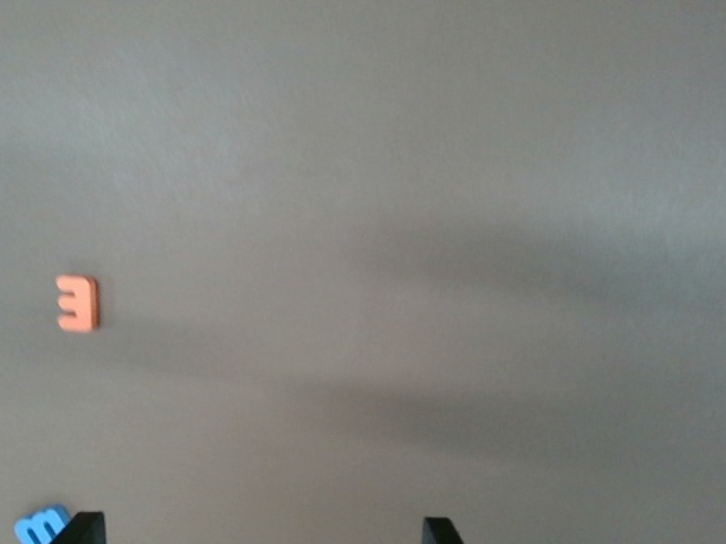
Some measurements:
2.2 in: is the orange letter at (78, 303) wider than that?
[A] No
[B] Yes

A

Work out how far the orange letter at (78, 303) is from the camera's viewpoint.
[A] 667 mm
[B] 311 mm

B

